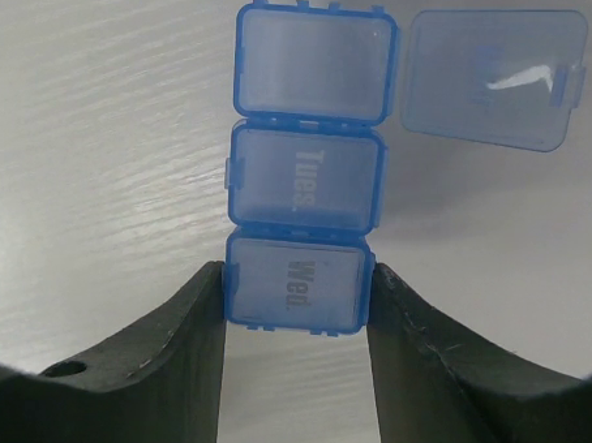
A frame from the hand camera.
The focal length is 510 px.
Measured from the fingertips, the lid at 291,283 is 1 centimeter away.
